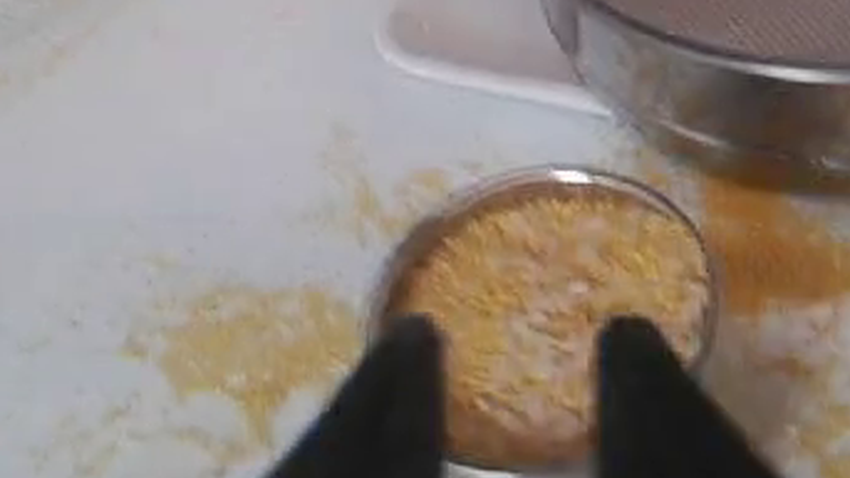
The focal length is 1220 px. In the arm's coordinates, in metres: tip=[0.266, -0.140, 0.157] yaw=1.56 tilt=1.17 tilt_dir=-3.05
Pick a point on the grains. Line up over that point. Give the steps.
Grains: at (546, 268)
Where the gripper would land: below the picture
Gap right in the picture ≈ -0.013 m
Gap up in the picture ≈ 0.076 m
Picture right, in the arm's axes = (cos(yaw), sin(yaw)) = (cos(1.56), sin(1.56)) = (0.011, 1.000)
Picture up, in the arm's axes = (-sin(yaw), cos(yaw)) = (-1.000, 0.011)
Move = gap right · picture right + gap up · picture up = -0.013 · (0.011, 1.000) + 0.076 · (-1.000, 0.011) = (-0.076, -0.012) m
Goal = tip + move = (0.266, -0.140) + (-0.076, -0.012) = (0.190, -0.152) m
Length of the move = √((-0.076)² + (-0.012)²) = 0.077 m
Lined up before moving (within 0.02 m)? 0.077 ≥ 0.02, so no
